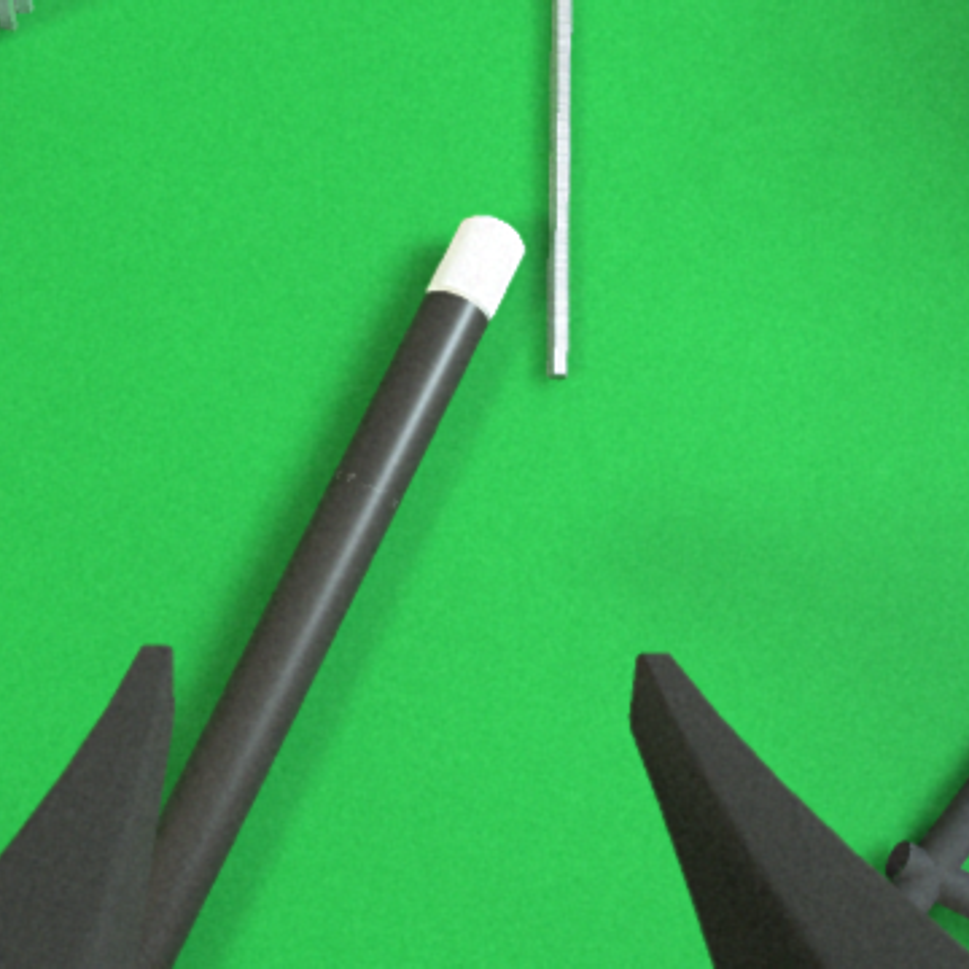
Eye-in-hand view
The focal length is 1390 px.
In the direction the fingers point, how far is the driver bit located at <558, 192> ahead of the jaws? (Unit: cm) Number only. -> 9.4
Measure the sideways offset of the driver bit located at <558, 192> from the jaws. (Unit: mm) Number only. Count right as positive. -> +28
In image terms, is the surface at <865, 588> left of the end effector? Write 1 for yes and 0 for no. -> 0
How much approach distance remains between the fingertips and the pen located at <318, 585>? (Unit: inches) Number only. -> 1.8
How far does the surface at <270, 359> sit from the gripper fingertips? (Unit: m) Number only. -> 0.077
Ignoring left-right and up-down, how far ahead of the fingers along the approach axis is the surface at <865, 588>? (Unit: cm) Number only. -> 6.2
